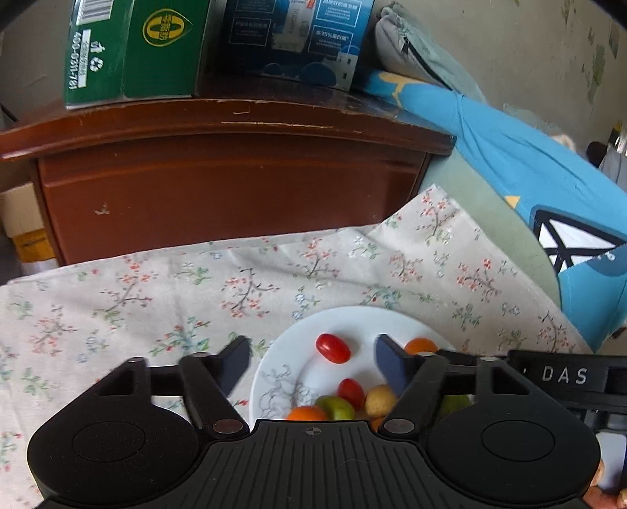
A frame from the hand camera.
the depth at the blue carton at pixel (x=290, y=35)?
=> 35.0 centimeters.
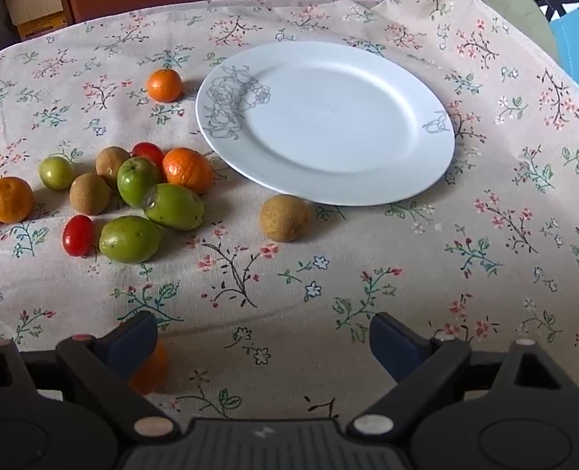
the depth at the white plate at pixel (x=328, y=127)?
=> 27.7 centimeters.
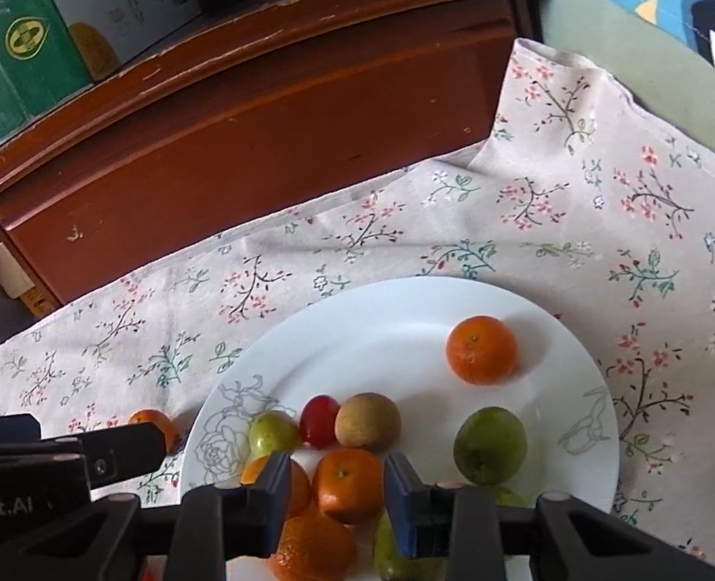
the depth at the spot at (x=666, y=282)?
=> 23.2 centimeters.
